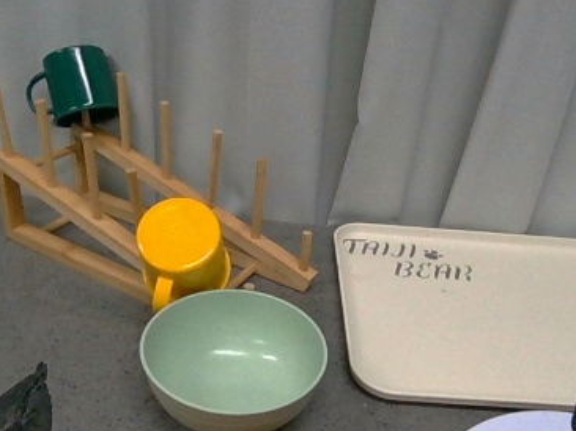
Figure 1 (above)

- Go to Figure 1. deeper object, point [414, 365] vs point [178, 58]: Point [178, 58]
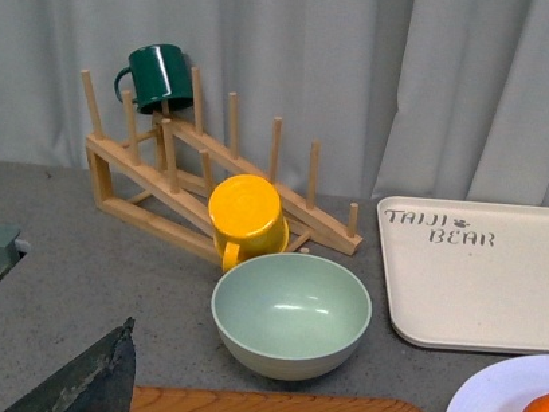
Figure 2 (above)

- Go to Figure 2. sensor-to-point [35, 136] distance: 783 millimeters
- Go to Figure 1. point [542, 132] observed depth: 681 millimeters
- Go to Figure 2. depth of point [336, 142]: 702 millimeters
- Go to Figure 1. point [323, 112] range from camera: 686 millimeters
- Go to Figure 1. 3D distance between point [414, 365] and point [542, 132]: 300 millimeters
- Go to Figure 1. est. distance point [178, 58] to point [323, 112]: 164 millimeters
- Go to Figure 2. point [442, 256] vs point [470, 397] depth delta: 221 millimeters
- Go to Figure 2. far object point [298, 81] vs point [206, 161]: Point [298, 81]
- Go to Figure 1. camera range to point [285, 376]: 483 millimeters
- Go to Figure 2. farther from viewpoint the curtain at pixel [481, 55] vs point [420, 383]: The curtain at pixel [481, 55]
